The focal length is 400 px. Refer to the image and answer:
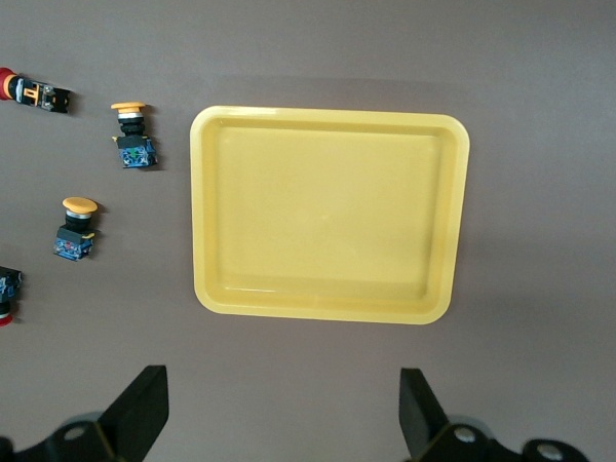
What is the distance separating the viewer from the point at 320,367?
0.572 meters

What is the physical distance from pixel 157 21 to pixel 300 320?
0.424 metres

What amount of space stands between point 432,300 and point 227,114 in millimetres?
353

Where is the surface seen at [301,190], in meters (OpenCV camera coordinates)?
(-0.009, -0.053, 0.517)

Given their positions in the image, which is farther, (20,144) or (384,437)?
(384,437)

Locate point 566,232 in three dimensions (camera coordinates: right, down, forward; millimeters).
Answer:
(337, 2, 508)

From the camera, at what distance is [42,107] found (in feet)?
1.576

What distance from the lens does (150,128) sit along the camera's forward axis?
0.511 m

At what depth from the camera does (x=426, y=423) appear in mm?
114

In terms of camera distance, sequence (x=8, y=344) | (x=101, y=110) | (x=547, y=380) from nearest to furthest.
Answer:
(x=101, y=110) → (x=547, y=380) → (x=8, y=344)

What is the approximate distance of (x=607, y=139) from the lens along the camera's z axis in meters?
0.480

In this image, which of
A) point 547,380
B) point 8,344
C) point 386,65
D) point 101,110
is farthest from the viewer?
point 8,344

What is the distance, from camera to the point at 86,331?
1.909ft

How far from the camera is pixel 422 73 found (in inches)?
18.75

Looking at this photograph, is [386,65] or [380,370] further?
[380,370]

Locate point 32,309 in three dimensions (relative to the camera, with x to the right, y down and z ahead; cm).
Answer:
(-40.2, 11.5, 57.9)

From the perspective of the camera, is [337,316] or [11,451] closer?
[11,451]

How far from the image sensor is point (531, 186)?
0.498m

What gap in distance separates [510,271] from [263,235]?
334mm

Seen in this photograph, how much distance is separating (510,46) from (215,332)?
1.743ft

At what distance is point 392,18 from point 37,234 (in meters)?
0.546

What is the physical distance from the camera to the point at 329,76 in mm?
484

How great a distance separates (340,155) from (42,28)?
15.68 inches
